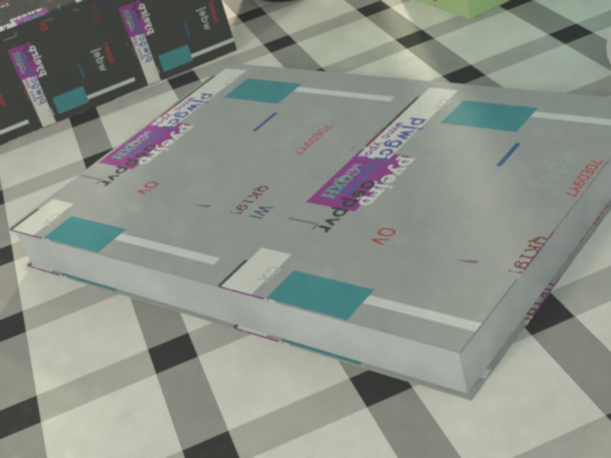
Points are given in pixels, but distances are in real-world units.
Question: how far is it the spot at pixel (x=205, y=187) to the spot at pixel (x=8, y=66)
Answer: 18.2 centimeters

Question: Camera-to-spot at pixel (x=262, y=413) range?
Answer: 33.3 centimeters

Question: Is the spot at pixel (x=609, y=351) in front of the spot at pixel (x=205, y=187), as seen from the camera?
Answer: yep

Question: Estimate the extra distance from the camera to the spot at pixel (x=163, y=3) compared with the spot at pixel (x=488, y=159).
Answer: 17.5 centimeters

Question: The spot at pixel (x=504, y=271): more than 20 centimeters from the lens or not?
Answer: yep

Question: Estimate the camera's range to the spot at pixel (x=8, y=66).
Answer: 54.5 centimeters

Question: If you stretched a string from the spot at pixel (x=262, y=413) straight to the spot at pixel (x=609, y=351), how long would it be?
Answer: 11.1 centimeters

